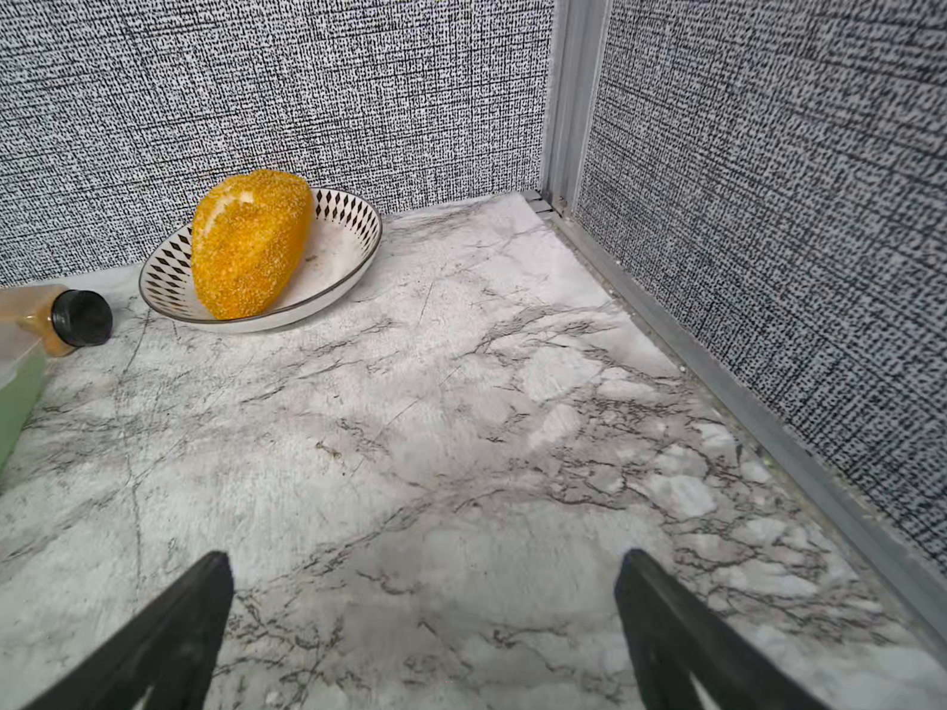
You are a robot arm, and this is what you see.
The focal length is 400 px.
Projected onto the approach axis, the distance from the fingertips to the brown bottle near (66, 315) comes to 216 mm.
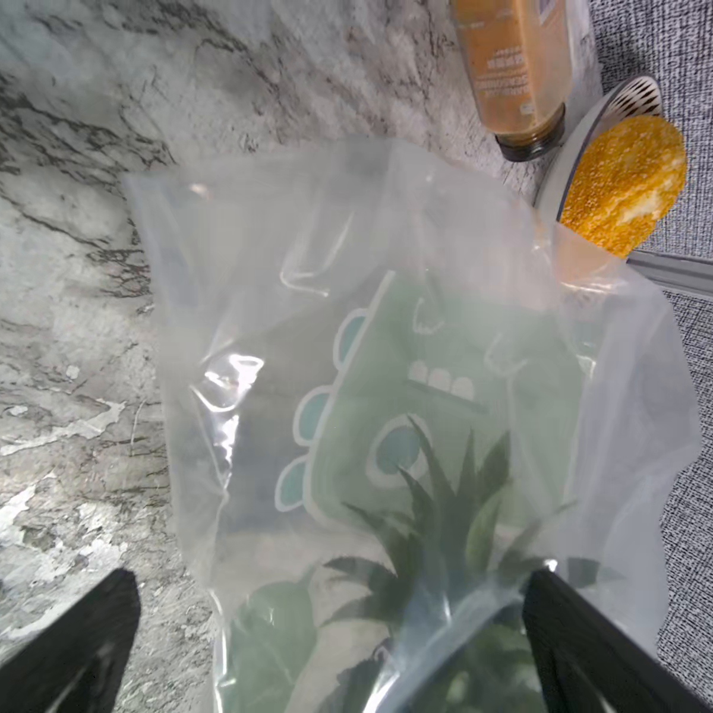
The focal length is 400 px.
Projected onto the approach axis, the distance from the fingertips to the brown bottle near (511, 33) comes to 202 mm.
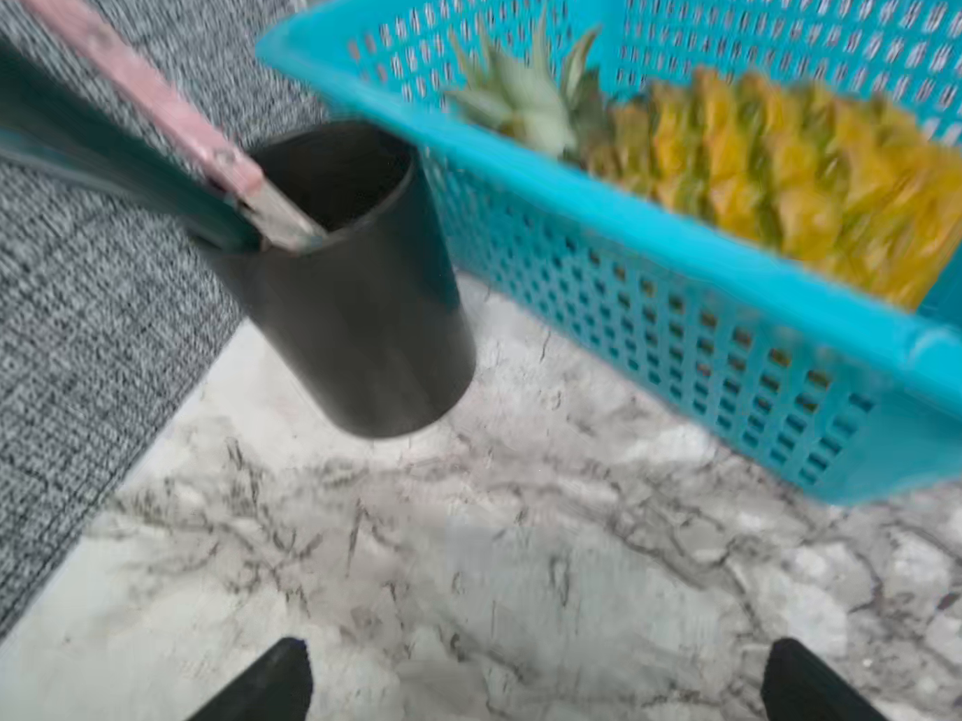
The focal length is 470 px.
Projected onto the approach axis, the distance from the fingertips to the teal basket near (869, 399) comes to 41 mm.
